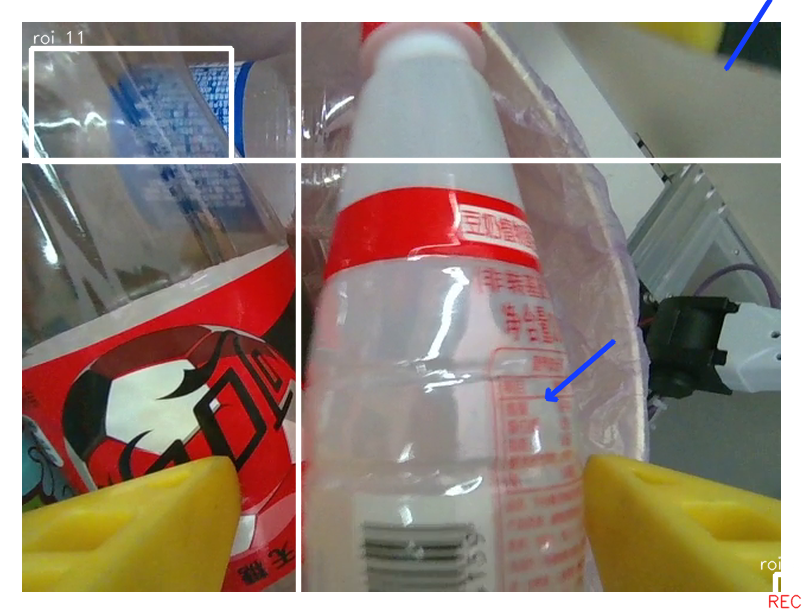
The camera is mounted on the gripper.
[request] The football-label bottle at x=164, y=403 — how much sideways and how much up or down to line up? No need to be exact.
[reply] Left 0.05 m, then up 0.01 m.
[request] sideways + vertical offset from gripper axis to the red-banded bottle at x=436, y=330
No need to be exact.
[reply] Right 0.00 m, then up 0.04 m.
